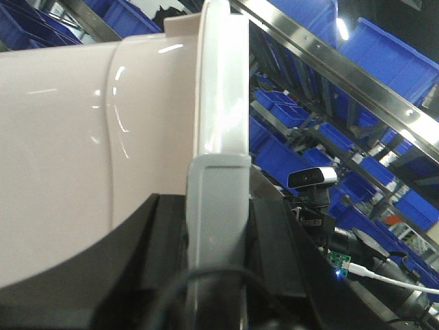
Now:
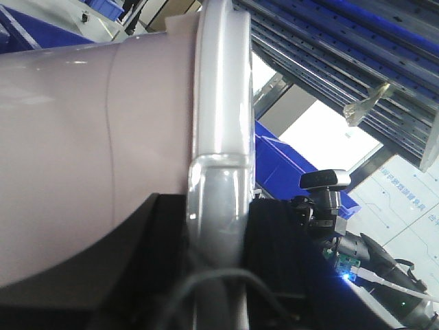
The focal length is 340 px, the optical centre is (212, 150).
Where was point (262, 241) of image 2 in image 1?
on the gripper
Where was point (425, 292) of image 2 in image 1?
[417, 283]
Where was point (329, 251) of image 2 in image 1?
[321, 249]
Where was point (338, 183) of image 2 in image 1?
[325, 181]
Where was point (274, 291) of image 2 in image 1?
on the gripper
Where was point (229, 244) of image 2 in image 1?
moved
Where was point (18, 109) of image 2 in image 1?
out of view
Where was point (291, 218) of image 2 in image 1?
on the gripper
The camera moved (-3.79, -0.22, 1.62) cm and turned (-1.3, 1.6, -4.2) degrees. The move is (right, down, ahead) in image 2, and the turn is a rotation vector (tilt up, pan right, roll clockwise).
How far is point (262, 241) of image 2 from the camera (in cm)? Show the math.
Same point in image 1: it moves with the camera, so can't triangulate
Depth ≈ 8.8 cm
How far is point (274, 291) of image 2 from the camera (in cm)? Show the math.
Same point in image 1: it moves with the camera, so can't triangulate
Depth ≈ 7.4 cm
